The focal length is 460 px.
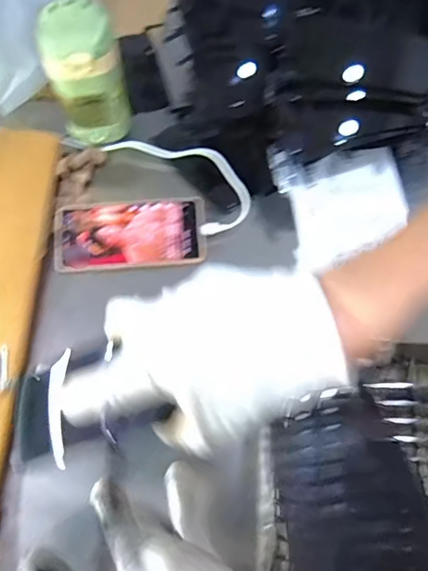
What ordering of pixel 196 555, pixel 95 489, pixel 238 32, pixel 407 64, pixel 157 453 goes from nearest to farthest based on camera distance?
pixel 196 555
pixel 95 489
pixel 157 453
pixel 238 32
pixel 407 64

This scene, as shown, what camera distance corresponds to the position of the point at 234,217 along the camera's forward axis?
0.529 m

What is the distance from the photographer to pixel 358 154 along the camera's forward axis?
55.1cm

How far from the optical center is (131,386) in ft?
0.823

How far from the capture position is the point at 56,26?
1.506 ft

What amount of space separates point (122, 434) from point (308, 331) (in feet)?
0.402

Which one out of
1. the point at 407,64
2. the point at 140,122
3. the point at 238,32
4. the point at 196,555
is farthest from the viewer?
the point at 140,122

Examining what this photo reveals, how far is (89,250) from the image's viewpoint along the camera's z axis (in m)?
0.506

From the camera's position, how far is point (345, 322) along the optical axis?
0.750ft

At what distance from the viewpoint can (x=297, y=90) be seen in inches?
18.52

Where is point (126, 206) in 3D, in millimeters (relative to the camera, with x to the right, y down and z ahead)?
(-100, -89, 517)

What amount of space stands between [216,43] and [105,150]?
19.2 centimetres

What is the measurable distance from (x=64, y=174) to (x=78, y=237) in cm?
9.0

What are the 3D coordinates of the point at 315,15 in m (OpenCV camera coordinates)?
(0.106, -0.284, 0.477)

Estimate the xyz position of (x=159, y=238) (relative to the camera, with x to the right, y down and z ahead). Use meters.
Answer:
(-0.061, -0.052, 0.505)

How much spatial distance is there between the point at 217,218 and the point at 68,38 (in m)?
0.241

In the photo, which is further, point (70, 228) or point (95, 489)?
point (70, 228)

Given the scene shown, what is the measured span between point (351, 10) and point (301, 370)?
41.6 cm

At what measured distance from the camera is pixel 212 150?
0.544 metres

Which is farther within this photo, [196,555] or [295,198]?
[295,198]

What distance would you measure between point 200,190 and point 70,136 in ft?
0.607

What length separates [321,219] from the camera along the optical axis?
0.561m

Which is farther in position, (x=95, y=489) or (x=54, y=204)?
(x=54, y=204)
